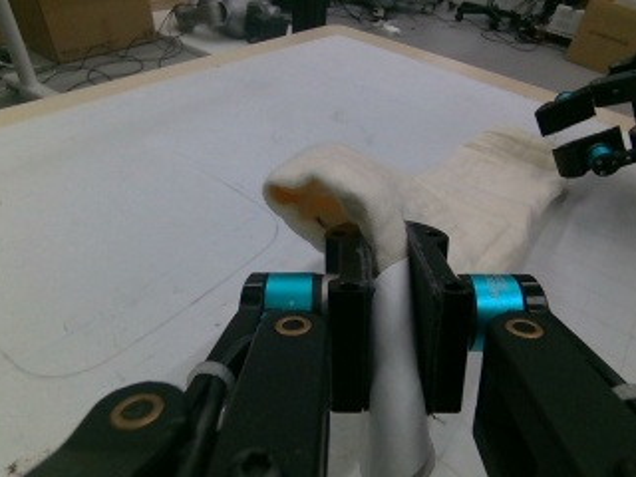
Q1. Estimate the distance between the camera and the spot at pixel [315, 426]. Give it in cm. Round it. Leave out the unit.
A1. 5

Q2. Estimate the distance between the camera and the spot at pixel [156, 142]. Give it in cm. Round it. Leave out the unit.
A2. 32

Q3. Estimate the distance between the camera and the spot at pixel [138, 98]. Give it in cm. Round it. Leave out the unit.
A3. 37

